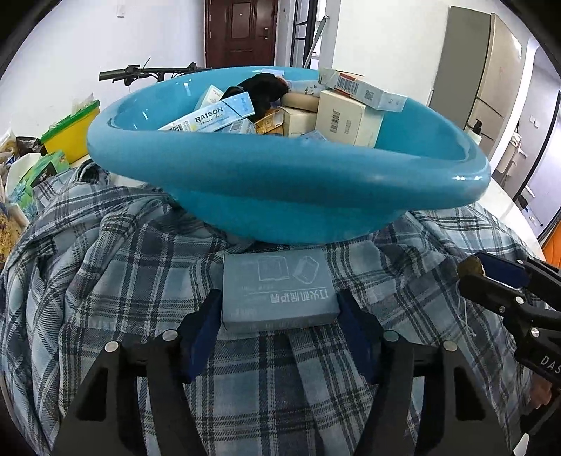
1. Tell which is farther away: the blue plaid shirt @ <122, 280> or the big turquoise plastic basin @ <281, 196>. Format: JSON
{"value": "blue plaid shirt"}
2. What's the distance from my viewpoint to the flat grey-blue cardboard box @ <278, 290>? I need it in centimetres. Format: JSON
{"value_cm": 11.5}
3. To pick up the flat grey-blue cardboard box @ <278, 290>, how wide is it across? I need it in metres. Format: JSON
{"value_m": 0.062}
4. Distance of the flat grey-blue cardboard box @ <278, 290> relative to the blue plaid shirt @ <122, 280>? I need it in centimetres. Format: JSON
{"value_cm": 11.2}
